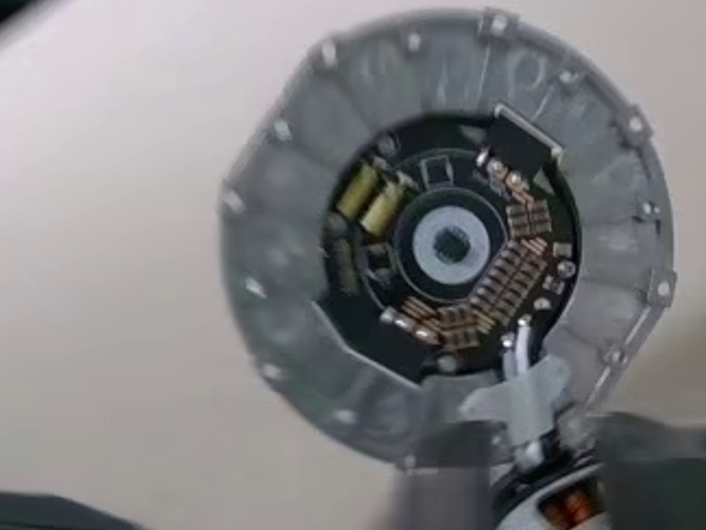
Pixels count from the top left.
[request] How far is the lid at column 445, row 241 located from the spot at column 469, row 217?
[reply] Just about 6 mm.
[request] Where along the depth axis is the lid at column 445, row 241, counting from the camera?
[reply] Somewhere near 146 mm.
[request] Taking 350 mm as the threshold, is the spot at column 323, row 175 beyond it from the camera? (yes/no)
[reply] no
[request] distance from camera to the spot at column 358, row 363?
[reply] It's about 146 mm away.
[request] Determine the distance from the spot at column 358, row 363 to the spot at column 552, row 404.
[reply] Around 33 mm, point to point.
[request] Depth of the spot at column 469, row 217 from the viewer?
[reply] 146 mm.
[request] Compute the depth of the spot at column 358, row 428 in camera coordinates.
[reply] Around 145 mm.
